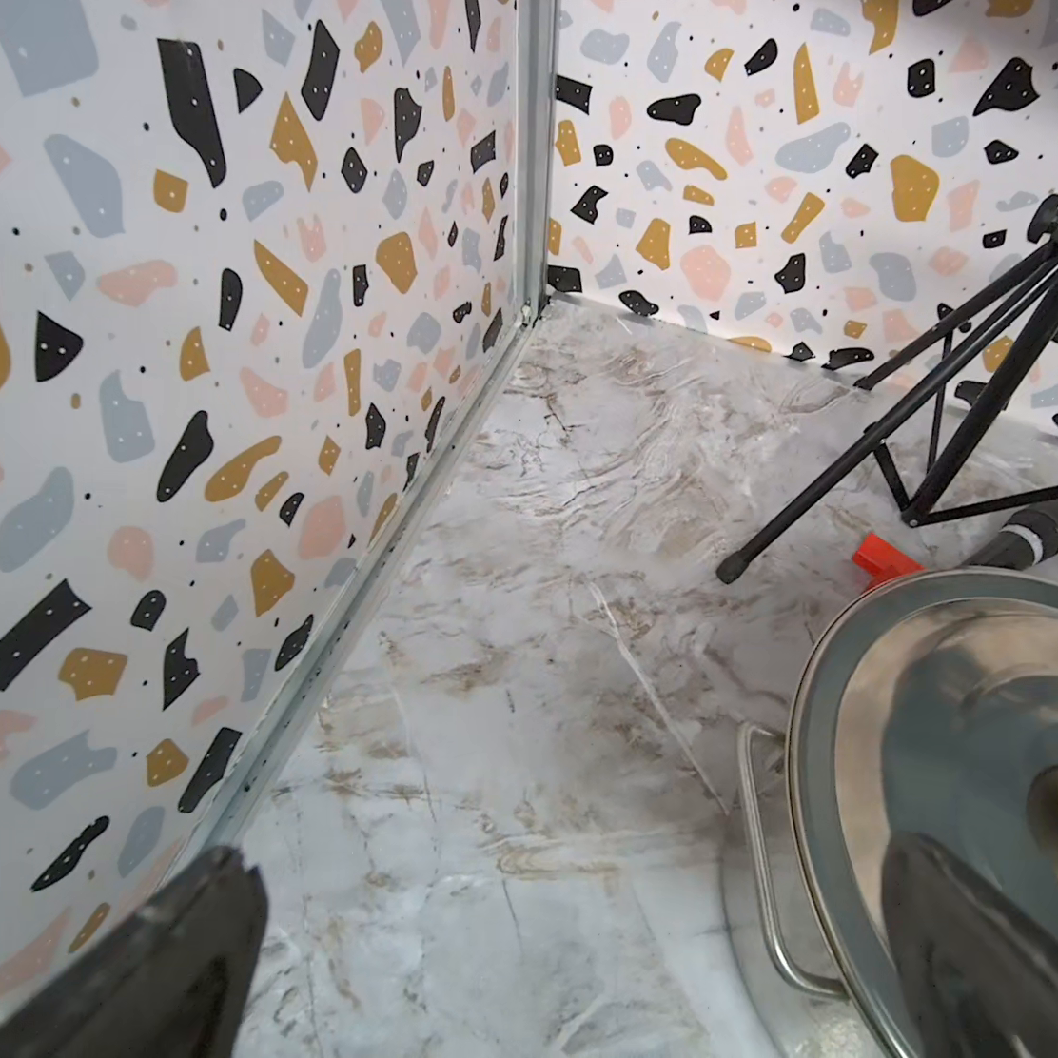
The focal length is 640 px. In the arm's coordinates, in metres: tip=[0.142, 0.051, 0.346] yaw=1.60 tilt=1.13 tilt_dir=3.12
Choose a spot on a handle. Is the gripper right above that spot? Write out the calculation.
Handle: at (827, 989)
Going straight down, the gripper lands at: (513, 997)
Gap right in the picture ≈ 0.118 m
Gap up in the picture ≈ -0.004 m
Picture right, in the arm's axes = (cos(yaw), sin(yaw)) = (cos(1.60), sin(1.60)) = (-0.029, 1.000)
Picture up, in the arm's axes = (-sin(yaw), cos(yaw)) = (-1.000, -0.029)
Move = gap right * picture right + gap up * picture up = 0.118 * (-0.029, 1.000) + (-0.004) * (-1.000, -0.029) = (0.001, 0.118) m
Target = tip + move = (0.142, 0.051) + (0.001, 0.118) = (0.143, 0.169) m
Length of the move = sqrt(0.001^2 + 0.118^2) = 0.118 m
Lined up (within 0.02 m)? 0.118 >= 0.02, so no
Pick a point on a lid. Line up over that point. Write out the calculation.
Lid: at (1005, 718)
Going straight down, the gripper lands at: (513, 997)
Gap right in the picture ≈ 0.222 m
Gap up in the picture ≈ 0.092 m
Picture right, in the arm's axes = (cos(yaw), sin(yaw)) = (cos(1.60), sin(1.60)) = (-0.029, 1.000)
Picture up, in the arm's axes = (-sin(yaw), cos(yaw)) = (-1.000, -0.029)
Move = gap right * picture right + gap up * picture up = 0.222 * (-0.029, 1.000) + 0.092 * (-1.000, -0.029) = (-0.098, 0.219) m
Target = tip + move = (0.142, 0.051) + (-0.098, 0.219) = (0.044, 0.270) m
Length of the move = sqrt((-0.098)^2 + 0.219^2) = 0.240 m
Lined up before moving (within 0.02 m)? 0.240 >= 0.02, so no
